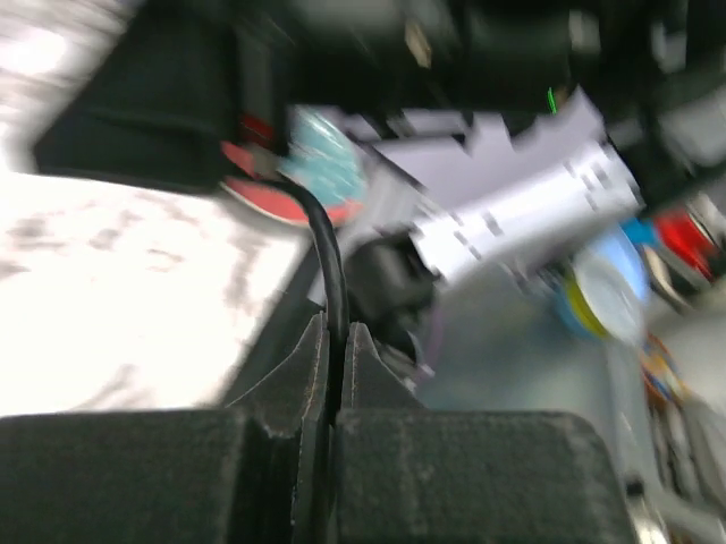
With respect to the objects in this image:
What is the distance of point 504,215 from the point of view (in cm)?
38.4

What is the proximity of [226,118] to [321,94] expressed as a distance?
3.5 cm

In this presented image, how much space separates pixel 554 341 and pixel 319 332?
0.650 m

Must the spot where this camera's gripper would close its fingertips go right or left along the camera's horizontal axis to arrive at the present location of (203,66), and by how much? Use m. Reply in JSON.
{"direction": "left", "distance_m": 0.047}

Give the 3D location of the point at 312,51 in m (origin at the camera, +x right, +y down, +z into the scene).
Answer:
(-0.018, -0.076, 0.149)

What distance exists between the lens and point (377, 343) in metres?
0.402

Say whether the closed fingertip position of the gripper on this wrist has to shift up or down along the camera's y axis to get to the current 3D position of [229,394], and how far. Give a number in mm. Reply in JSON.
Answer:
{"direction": "down", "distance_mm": 85}

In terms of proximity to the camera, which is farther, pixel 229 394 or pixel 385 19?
pixel 229 394

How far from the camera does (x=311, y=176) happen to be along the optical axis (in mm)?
569

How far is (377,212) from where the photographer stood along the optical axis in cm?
62.3

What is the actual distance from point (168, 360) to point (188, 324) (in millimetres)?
39

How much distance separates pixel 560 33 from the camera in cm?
15.8

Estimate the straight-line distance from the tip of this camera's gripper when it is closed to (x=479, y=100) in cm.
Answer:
10.1

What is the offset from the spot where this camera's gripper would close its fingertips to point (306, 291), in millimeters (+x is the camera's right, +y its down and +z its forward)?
(-59, -3, 343)

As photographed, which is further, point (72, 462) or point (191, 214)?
point (191, 214)

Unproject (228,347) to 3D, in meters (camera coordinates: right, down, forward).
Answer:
(-0.127, 0.065, 0.411)

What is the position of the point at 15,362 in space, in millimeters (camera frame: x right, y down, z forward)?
(-255, 62, 320)

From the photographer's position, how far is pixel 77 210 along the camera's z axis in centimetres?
39.9

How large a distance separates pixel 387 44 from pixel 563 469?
153mm

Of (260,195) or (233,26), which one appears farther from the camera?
(260,195)

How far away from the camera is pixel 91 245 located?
390 millimetres

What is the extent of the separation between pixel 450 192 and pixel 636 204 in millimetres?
333

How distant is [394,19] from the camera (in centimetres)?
14.9

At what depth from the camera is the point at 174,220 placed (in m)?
0.446

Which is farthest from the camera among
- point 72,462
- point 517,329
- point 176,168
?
point 517,329

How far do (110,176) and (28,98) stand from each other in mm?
373

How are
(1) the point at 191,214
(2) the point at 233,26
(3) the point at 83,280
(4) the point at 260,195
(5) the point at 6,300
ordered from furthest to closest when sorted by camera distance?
(4) the point at 260,195 > (1) the point at 191,214 > (3) the point at 83,280 > (5) the point at 6,300 > (2) the point at 233,26
